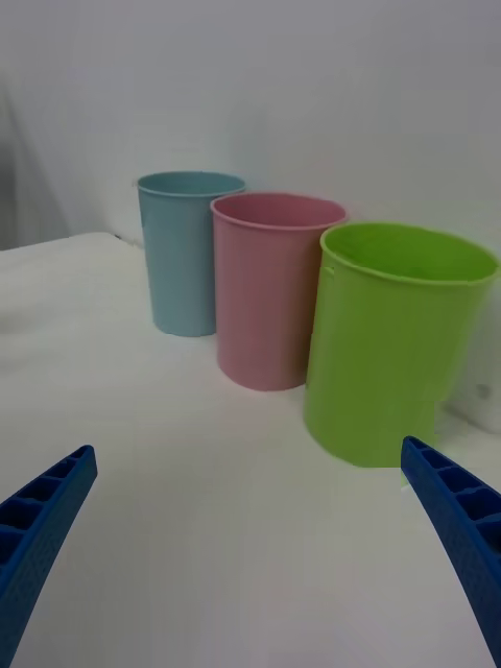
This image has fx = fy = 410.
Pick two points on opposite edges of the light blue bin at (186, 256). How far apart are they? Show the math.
Physical size ~ 27.0 cm
Edge pixels: (191, 171), (191, 336)
Size in the image = 336 - 171 = 165 px
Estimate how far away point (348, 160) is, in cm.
51.6
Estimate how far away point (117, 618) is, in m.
0.310
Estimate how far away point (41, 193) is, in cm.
129.7
